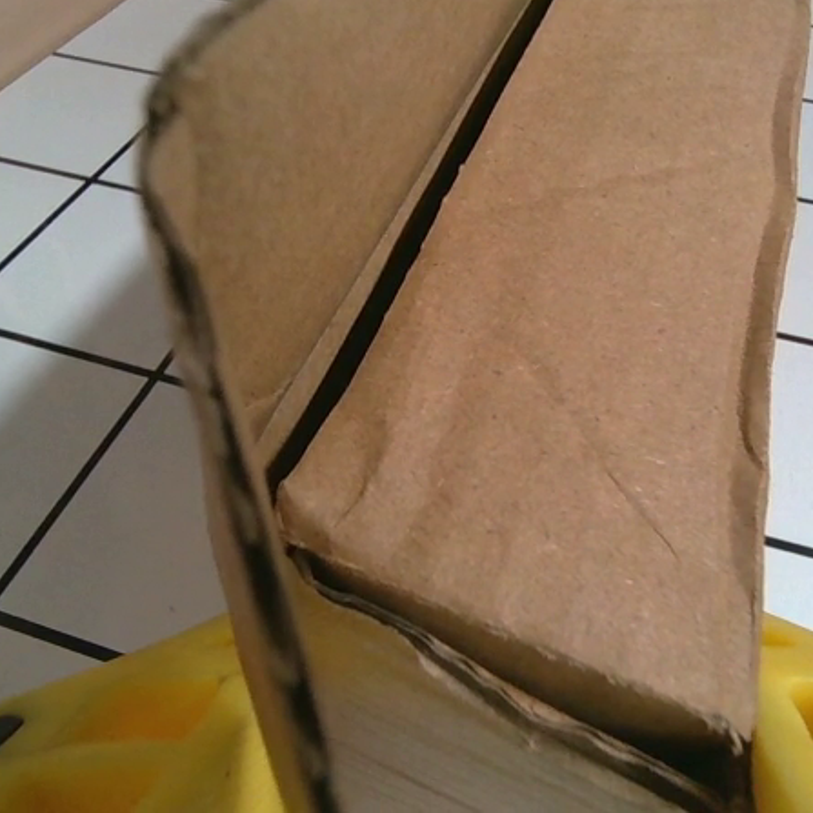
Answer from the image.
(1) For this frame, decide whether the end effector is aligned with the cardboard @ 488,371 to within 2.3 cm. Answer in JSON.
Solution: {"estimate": false}
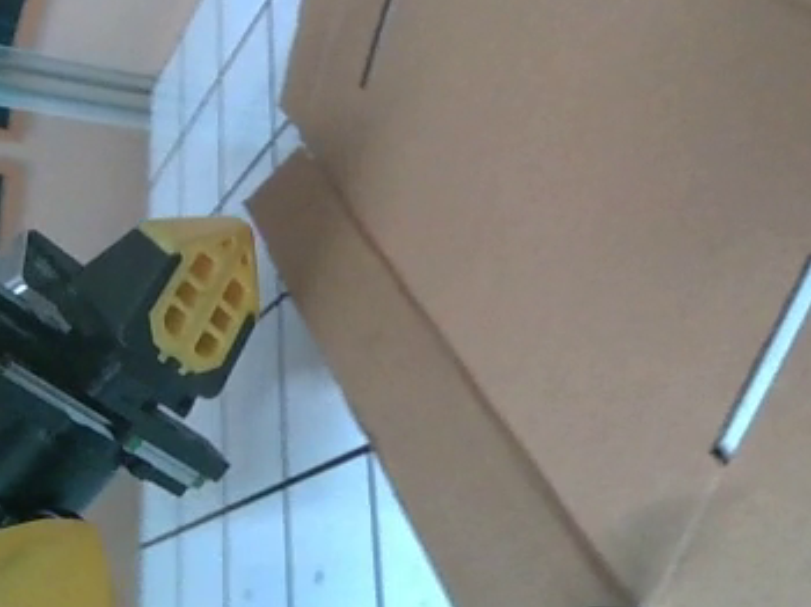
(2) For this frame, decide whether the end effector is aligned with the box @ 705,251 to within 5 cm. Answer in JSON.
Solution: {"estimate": false}
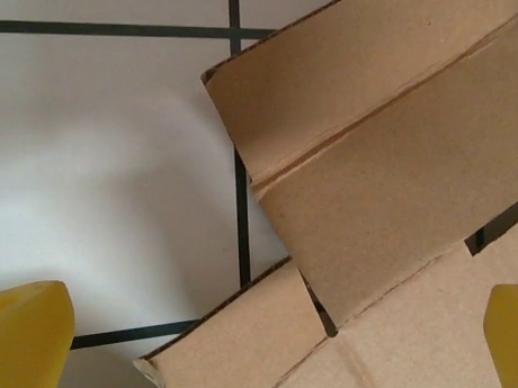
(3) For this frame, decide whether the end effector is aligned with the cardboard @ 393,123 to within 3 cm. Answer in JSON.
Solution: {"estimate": false}
